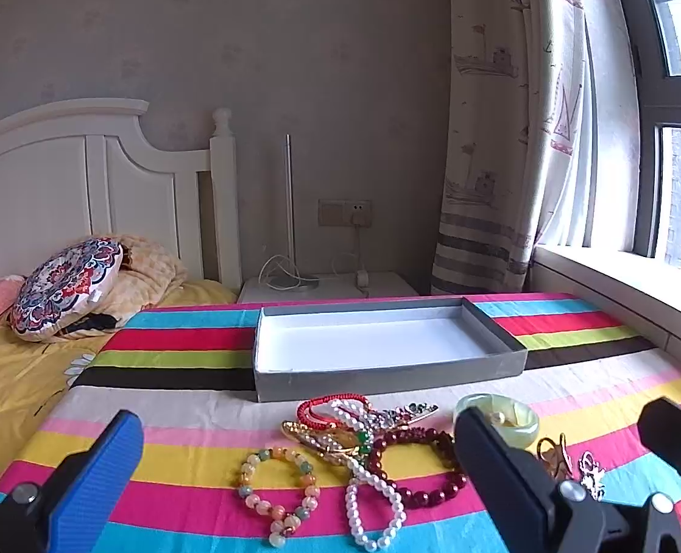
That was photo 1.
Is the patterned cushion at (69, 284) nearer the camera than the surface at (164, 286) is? Yep
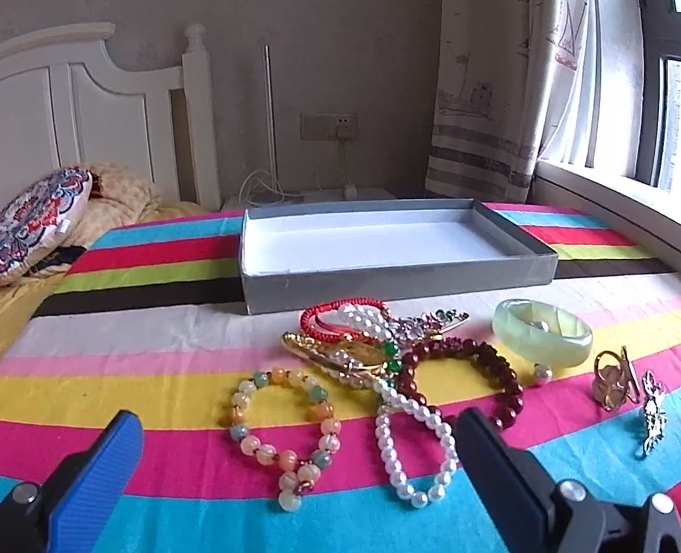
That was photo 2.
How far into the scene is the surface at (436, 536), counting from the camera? Its depth is about 0.129m.
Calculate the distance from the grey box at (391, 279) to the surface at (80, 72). Somewhere around 1.159m.
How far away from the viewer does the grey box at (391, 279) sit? 0.287m from the camera.
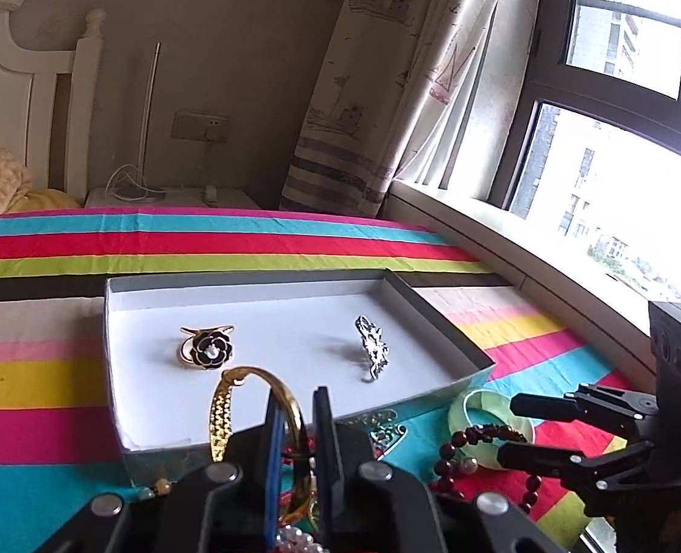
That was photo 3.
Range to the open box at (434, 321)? 0.366m from the camera.
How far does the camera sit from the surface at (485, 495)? About 0.068m from the camera.
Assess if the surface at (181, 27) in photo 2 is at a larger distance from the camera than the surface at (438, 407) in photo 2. Yep
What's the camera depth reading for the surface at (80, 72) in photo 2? Its depth is about 0.815m.
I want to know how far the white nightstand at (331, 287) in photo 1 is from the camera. Around 1.129m.
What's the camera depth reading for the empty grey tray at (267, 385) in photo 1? Looks like 0.330m.
